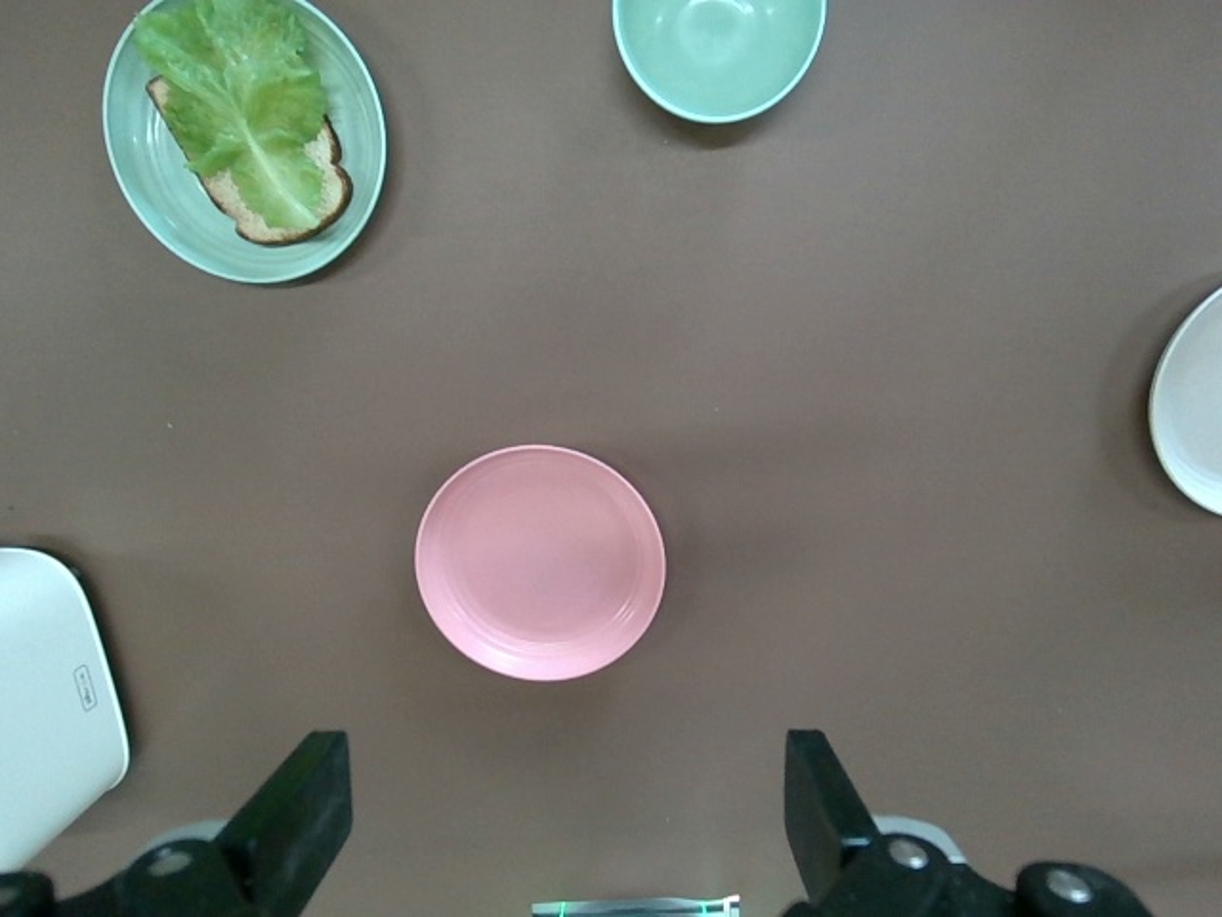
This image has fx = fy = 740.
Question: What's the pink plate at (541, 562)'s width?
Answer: ~199 millimeters

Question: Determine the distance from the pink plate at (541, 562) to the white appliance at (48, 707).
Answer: ~391 millimeters

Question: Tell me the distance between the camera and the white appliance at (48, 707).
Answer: ~563 millimeters

